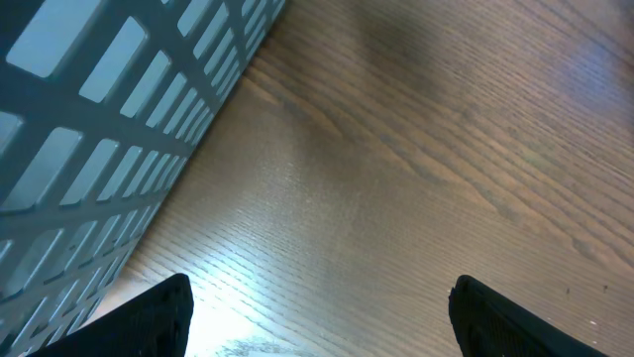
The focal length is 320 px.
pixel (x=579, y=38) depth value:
31.5 centimeters.
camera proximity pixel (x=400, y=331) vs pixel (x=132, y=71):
Pixel (x=132, y=71).
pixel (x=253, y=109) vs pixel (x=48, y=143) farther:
Pixel (x=253, y=109).
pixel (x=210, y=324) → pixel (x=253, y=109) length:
18.9 centimeters.
